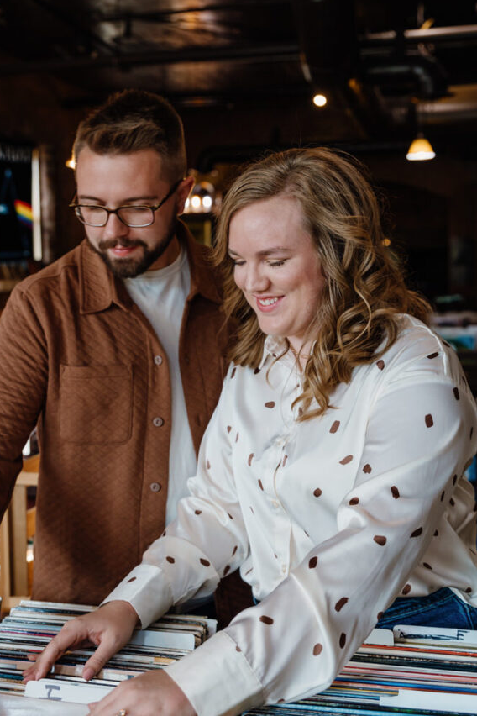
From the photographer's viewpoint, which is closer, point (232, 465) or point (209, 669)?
point (209, 669)

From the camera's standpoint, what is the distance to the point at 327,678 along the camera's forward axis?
3.48 feet

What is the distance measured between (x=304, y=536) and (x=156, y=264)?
0.87 m

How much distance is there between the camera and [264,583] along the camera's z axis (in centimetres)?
154

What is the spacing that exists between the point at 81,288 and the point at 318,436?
768mm

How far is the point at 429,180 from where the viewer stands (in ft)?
47.4

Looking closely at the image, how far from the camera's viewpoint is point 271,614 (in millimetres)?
1078

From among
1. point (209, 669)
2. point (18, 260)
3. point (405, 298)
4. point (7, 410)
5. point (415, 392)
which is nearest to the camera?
point (209, 669)

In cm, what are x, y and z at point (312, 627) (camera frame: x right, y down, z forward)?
(10, 35, 108)

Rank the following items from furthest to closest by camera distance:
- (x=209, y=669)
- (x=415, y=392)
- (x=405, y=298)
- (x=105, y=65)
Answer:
1. (x=105, y=65)
2. (x=405, y=298)
3. (x=415, y=392)
4. (x=209, y=669)

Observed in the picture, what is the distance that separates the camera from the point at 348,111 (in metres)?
8.68

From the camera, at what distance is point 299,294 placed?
1429 millimetres

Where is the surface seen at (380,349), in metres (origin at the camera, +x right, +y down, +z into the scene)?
(0.24, -0.02, 1.39)

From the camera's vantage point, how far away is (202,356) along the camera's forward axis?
77.8 inches

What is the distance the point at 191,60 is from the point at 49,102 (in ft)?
13.8

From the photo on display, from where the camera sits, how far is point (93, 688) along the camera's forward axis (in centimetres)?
110

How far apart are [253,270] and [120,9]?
9.04m

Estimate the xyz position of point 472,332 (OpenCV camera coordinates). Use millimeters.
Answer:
(2241, -246, 7821)

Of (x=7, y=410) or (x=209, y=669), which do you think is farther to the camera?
(x=7, y=410)

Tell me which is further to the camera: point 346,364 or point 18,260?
point 18,260

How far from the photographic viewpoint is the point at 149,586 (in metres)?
1.41

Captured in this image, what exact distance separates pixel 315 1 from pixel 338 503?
5250 mm

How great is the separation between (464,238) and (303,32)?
9067 mm
